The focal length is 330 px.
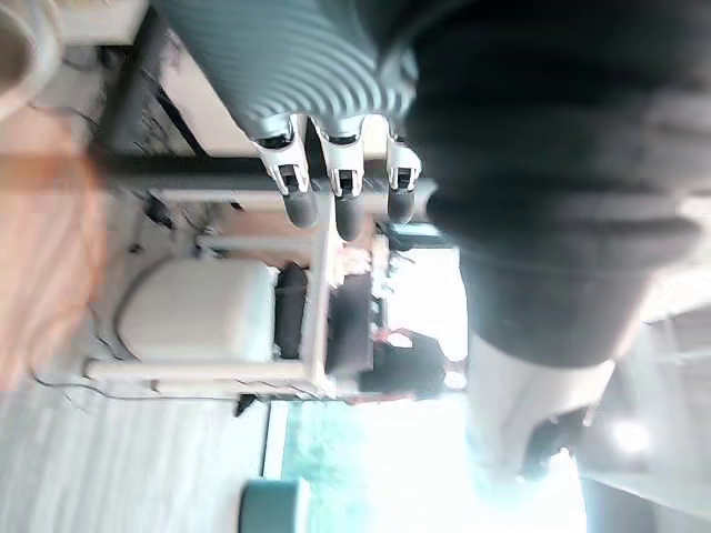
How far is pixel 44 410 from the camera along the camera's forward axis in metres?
0.846

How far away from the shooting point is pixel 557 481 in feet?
0.259

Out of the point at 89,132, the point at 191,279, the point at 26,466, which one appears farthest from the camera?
the point at 191,279

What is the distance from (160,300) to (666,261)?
119.5 centimetres

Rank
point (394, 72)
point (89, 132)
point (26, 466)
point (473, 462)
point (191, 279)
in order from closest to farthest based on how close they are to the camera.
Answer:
point (394, 72) < point (473, 462) < point (89, 132) < point (26, 466) < point (191, 279)

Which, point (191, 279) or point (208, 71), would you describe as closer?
point (208, 71)

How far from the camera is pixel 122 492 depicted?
1.126 metres

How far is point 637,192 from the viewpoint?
5.1cm

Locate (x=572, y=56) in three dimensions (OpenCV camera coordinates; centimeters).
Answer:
(2.8, -2.9, 4.5)

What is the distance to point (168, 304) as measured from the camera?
3.366ft

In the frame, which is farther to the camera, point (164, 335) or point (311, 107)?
point (164, 335)

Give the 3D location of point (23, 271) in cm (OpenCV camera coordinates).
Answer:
(-80.0, -0.7, 78.2)

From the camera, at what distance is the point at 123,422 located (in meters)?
1.140

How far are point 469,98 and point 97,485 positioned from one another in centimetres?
143.6

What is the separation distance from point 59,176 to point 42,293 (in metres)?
0.835

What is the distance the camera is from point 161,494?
1351mm

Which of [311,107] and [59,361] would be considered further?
[59,361]

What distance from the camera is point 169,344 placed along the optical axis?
0.951 m

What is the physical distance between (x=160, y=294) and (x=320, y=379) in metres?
0.572

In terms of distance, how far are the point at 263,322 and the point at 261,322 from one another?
23 mm

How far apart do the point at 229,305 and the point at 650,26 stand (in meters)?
1.093

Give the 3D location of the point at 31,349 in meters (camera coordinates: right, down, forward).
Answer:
(-0.805, 0.181, 0.806)

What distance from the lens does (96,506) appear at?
3.285 ft
